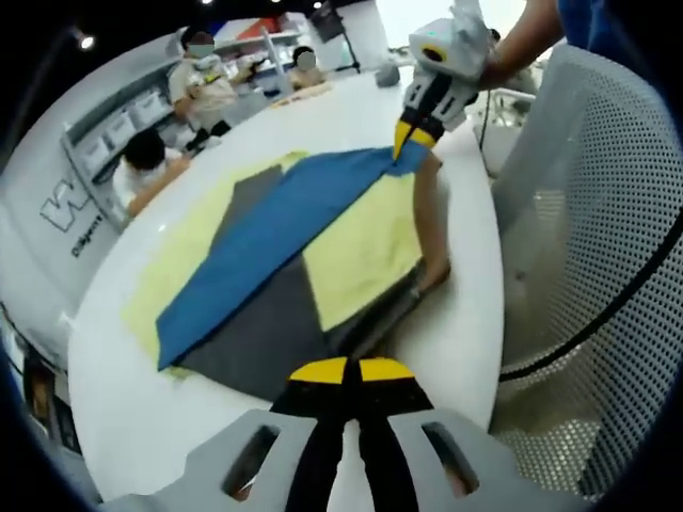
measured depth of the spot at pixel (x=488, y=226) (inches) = 6
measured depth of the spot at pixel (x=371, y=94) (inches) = 25
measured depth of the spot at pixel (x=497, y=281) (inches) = 5
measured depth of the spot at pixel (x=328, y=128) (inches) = 17
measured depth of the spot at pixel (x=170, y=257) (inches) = 11
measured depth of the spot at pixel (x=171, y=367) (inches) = 6
